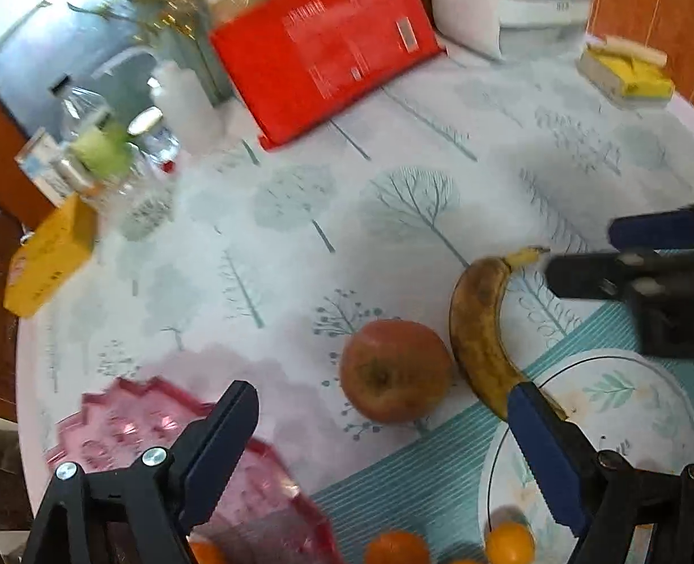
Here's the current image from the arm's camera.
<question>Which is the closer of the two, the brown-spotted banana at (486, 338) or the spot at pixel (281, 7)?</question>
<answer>The brown-spotted banana at (486, 338).</answer>
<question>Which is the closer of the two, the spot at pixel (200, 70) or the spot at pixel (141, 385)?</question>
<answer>The spot at pixel (141, 385).</answer>
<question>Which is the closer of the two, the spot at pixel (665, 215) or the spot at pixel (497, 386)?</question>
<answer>The spot at pixel (665, 215).</answer>
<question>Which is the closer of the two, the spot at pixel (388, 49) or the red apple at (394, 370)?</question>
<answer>The red apple at (394, 370).</answer>
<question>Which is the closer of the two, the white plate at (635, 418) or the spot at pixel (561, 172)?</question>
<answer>The white plate at (635, 418).</answer>
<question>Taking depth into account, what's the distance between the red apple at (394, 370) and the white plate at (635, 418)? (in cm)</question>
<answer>19.3 centimeters.</answer>
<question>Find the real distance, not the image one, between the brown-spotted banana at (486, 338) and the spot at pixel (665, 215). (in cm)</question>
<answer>13.1 centimeters.</answer>
